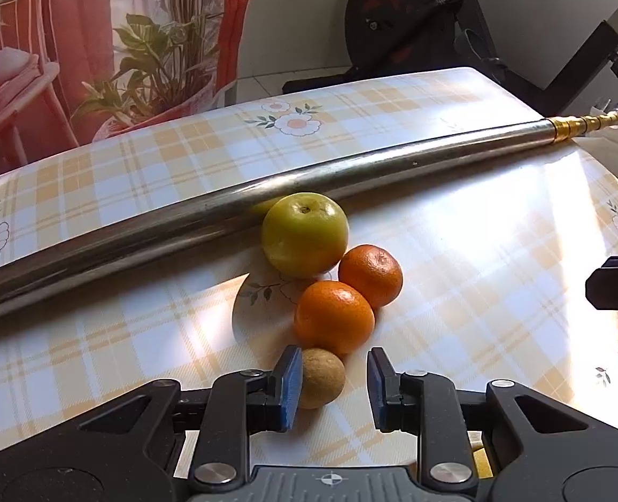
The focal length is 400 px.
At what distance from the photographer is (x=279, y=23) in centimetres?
119.5

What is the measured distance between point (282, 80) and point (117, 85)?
85.1 cm

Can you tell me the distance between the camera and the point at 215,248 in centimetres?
23.6

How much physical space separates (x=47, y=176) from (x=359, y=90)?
1.020 feet

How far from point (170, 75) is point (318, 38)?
796 millimetres

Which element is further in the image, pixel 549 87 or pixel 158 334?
pixel 549 87

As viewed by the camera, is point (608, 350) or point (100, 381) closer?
point (100, 381)

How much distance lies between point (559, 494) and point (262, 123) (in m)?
0.33

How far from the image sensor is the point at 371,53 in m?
1.15

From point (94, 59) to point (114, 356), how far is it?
0.56m

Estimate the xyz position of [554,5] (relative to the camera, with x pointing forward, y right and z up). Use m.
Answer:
(0.830, 0.692, 0.721)

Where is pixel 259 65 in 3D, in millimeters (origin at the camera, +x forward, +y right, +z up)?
(1293, -180, 649)

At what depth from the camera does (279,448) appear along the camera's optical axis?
0.17 metres

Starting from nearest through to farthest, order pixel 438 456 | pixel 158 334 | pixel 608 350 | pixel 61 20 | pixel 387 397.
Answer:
pixel 438 456, pixel 387 397, pixel 158 334, pixel 608 350, pixel 61 20

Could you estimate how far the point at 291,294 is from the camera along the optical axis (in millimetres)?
223

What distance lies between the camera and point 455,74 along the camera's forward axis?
47.1 cm

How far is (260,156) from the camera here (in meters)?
0.30

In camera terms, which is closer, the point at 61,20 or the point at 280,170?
the point at 280,170

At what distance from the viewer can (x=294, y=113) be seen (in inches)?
13.69

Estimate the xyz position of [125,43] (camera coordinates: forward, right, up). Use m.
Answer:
(0.568, -0.318, 0.355)

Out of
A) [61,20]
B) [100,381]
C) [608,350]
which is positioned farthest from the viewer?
[61,20]

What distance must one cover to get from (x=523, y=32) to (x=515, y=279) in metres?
1.09

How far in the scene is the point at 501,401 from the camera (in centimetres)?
8.1
